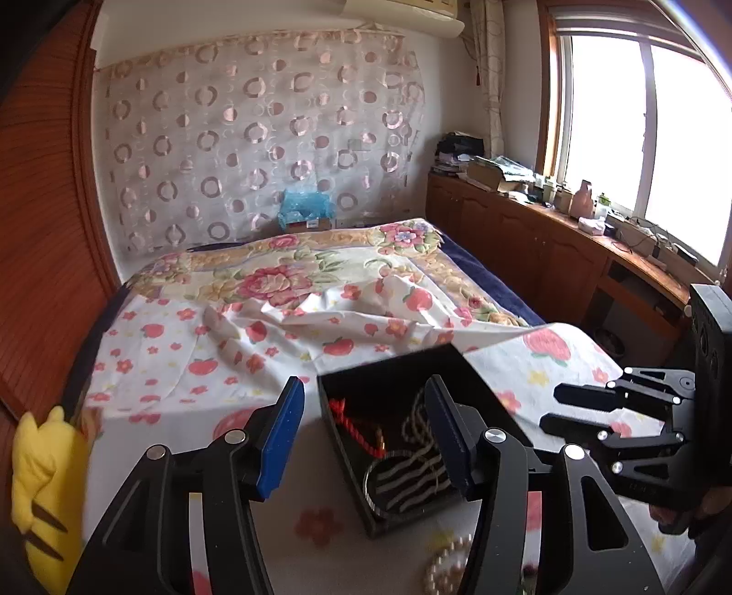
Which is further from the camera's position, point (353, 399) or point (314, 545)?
point (353, 399)

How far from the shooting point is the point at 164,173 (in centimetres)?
132.8

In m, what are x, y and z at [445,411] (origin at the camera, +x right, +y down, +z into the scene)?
(0.029, 0.036, 0.094)

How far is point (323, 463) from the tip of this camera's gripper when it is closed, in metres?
0.126

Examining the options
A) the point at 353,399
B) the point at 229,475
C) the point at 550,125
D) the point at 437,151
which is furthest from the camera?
the point at 437,151

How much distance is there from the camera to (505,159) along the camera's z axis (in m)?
1.517

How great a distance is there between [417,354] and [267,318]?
612 mm

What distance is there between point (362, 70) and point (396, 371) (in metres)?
2.030

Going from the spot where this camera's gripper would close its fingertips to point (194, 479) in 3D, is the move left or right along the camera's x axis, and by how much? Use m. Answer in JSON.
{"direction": "left", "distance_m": 0.051}

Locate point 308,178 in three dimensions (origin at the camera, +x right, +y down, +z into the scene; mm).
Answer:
(-400, -920, 1778)

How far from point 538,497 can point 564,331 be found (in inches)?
11.01

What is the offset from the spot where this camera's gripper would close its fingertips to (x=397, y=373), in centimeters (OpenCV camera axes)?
(2.8, 2.0, 11.2)

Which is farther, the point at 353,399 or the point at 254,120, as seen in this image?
the point at 254,120

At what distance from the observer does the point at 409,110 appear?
1.644 metres

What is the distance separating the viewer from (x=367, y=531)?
151mm

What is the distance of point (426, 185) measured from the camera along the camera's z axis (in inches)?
81.12

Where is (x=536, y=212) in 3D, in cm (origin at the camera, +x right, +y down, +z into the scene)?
(90.0, -51.8, 121.6)

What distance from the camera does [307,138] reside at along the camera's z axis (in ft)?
5.247

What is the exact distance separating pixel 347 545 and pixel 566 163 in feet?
7.239

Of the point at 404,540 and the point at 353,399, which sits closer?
the point at 404,540

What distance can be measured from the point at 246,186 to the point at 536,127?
6.632 ft

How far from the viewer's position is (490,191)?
4.876 ft

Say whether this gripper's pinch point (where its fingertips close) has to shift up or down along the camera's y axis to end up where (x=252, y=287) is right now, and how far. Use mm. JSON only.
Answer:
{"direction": "up", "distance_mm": 118}

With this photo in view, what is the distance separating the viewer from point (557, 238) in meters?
1.135

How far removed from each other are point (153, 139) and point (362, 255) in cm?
160.5

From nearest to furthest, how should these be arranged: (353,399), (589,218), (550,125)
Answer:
1. (353,399)
2. (589,218)
3. (550,125)

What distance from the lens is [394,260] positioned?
1.139m
